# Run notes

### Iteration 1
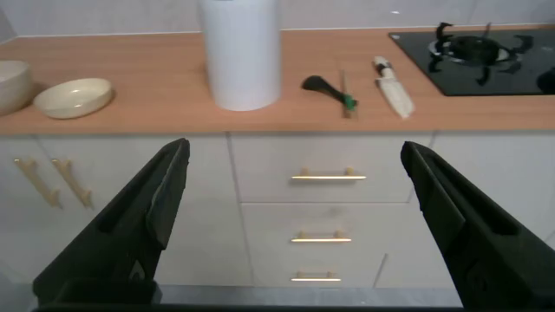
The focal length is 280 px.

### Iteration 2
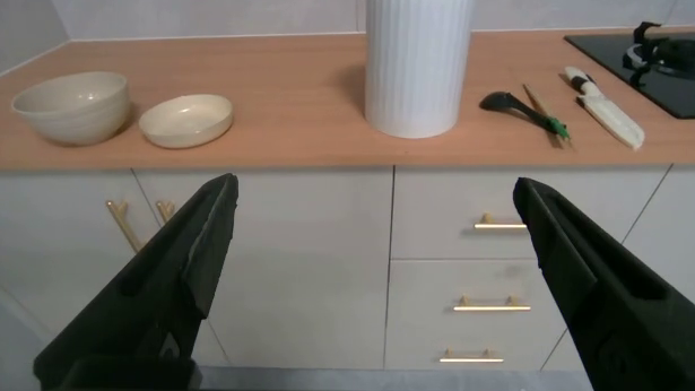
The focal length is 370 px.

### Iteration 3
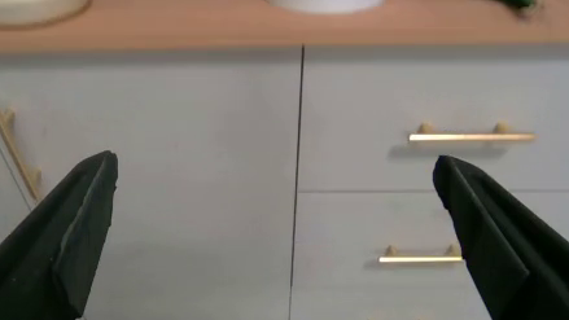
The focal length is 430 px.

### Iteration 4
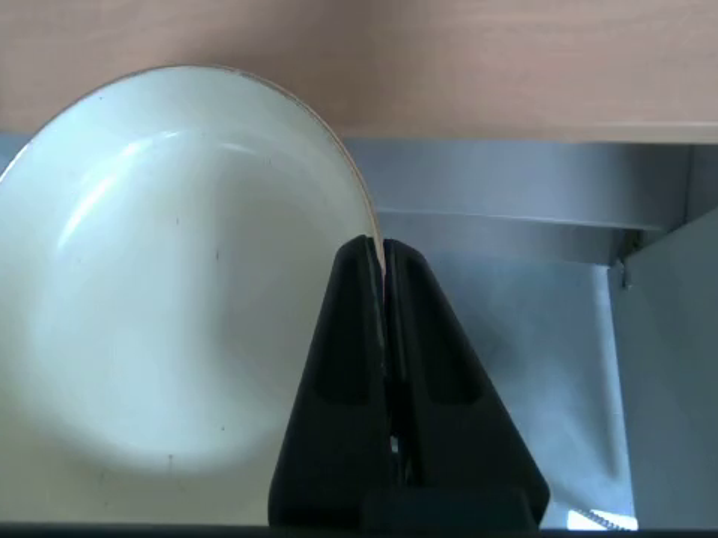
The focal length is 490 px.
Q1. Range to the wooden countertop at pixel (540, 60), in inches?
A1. The wooden countertop at pixel (540, 60) sits about 8 inches away.

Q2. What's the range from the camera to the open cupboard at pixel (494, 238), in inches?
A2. Maybe 32 inches.

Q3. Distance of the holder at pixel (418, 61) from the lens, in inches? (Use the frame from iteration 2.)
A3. 17 inches from the camera.

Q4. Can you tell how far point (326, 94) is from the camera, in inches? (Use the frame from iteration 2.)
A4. It's 24 inches away.

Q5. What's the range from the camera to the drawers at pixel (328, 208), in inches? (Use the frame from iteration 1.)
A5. 25 inches from the camera.

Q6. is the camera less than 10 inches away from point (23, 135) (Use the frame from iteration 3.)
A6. Nope

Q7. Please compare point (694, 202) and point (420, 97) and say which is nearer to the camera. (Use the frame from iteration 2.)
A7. Point (420, 97) is closest.

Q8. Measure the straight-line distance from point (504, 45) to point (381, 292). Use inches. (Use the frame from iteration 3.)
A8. ~17 inches

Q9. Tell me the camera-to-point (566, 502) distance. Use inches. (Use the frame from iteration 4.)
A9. That's 35 inches.

